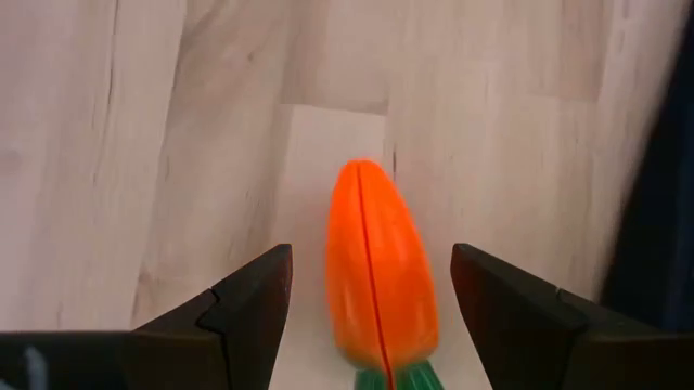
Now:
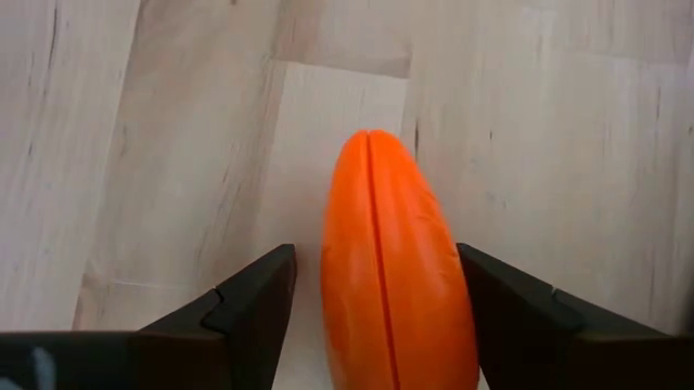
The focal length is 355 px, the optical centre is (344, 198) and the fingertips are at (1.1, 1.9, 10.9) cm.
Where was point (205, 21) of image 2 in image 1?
[229, 72]
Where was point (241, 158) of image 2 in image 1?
[259, 179]
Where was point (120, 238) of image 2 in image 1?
[167, 244]
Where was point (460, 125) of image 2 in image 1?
[427, 149]
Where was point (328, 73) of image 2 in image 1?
[324, 112]
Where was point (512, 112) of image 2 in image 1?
[467, 139]
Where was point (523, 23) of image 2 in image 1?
[474, 71]
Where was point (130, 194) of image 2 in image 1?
[174, 208]
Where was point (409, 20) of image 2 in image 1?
[387, 70]
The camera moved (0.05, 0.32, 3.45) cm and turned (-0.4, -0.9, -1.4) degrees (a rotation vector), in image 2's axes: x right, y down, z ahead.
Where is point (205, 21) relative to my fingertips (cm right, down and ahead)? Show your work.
Match in image 1: (229, 72)
Lens distortion: small
Without the rotation = (229, 72) rotated by (0.4, 0.9, 1.4) degrees = (238, 67)
Disparity in y = 67 - 21 = 46 px
Pixels from centre = 67 - 198 = -131 px
Depth = (focal length * move down - pixels from centre * move ahead) / disparity = (355 * 0.32 - (-131) * 3.45) / 46 = (113.6 - (-451.95)) / 46 = 565.55 / 46 = 12.3 cm
Right of the camera = (x - centre x) * depth / focal length = (205 - 344) * 12.3 / 355 = -4.8 cm
Down from the camera = (y - centre y) * depth / focal length = (21 - 198) * 12.3 / 355 = -6.1 cm
Offset = (right, down, depth) - fingertips = (-4.8, -6.1, 12.3) - (1.1, 1.9, 10.9) = (-5.9, -8.0, 1.4) cm
Is that point where the fingertips would close? no
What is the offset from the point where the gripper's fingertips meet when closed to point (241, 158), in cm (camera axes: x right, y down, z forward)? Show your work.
Match in image 1: (259, 179)
Lens distortion: small
Without the rotation = (259, 179) rotated by (0.4, 0.9, 1.4) degrees = (265, 175)
Disparity in x = 265 - 241 = 24 px
Pixels from centre = 265 - 344 = -79 px
Depth = (focal length * move right - pixels from centre * move ahead) / disparity = (355 * 0.05 - (-79) * 3.45) / 24 = (17.75 - (-272.55)) / 24 = 290.3 / 24 = 12.1 cm
Right of the camera = (x - centre x) * depth / focal length = (241 - 344) * 12.1 / 355 = -3.5 cm
Down from the camera = (y - centre y) * depth / focal length = (158 - 198) * 12.1 / 355 = -1.4 cm
Offset = (right, down, depth) - fingertips = (-3.5, -1.4, 12.1) - (1.1, 1.9, 10.9) = (-4.6, -3.3, 1.2) cm
Is that point where the fingertips would close? no
